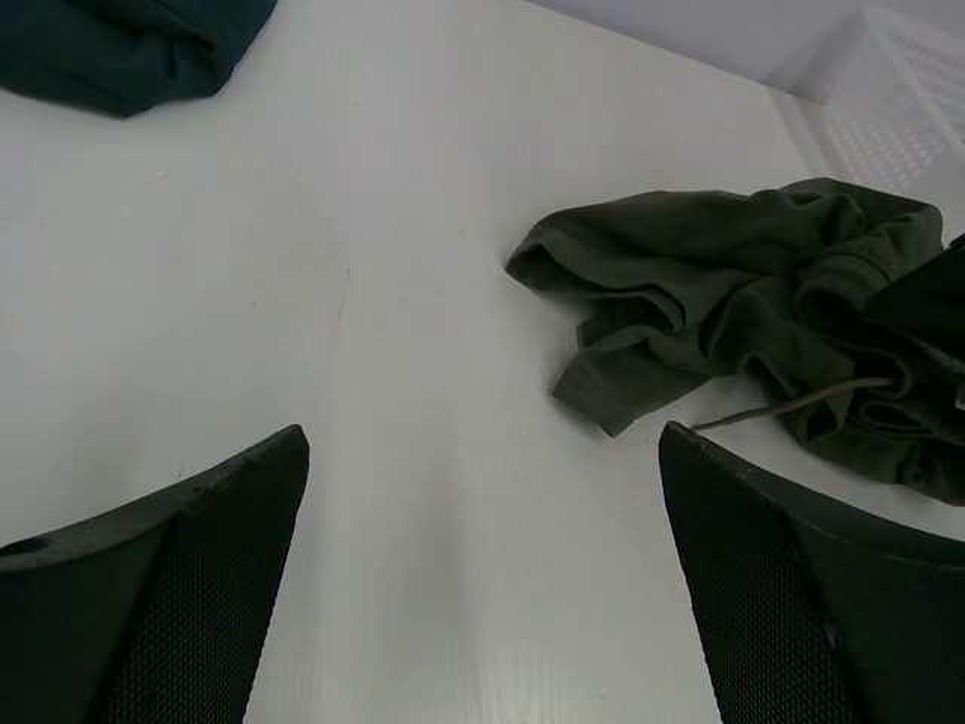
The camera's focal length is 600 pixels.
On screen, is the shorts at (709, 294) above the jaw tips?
Yes
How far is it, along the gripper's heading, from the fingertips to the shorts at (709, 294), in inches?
7.1 in
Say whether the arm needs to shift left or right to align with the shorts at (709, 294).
Right
